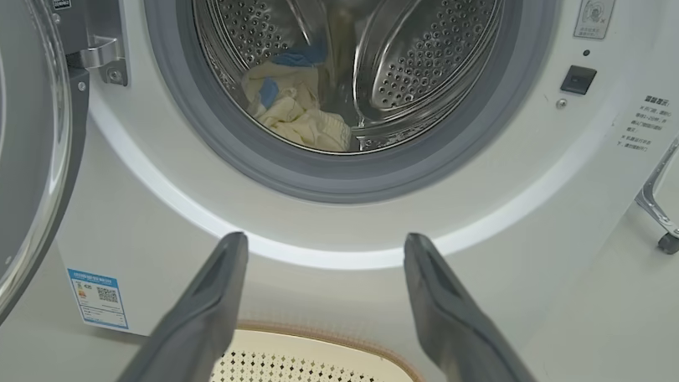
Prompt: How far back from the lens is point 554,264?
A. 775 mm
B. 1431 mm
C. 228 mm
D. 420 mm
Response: D

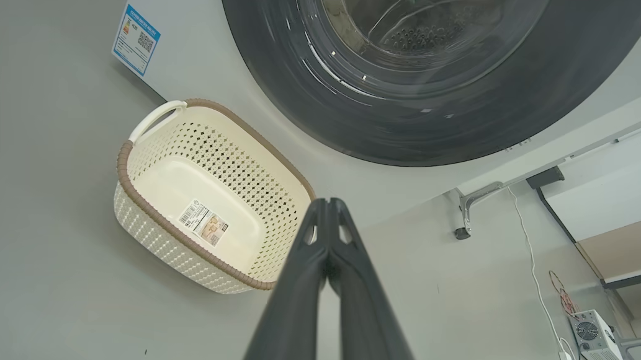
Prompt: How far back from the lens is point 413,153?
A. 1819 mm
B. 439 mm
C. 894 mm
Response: B

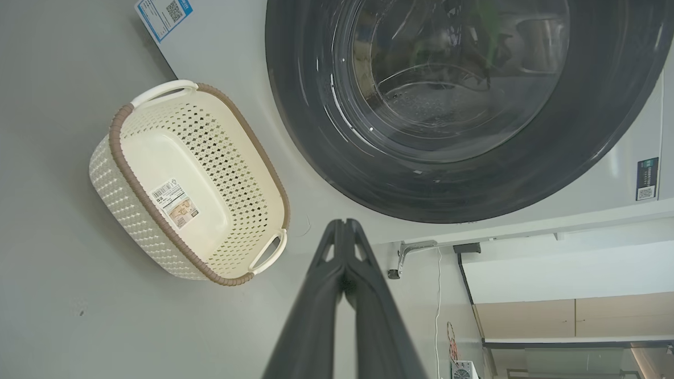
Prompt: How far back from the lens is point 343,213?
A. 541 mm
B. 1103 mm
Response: A

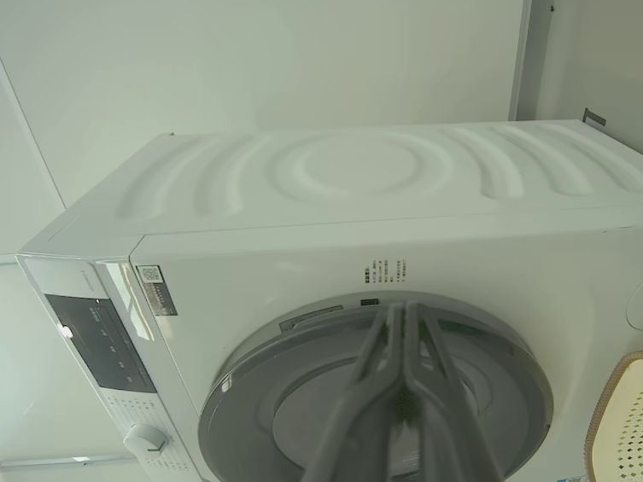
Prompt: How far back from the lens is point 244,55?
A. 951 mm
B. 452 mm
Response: A

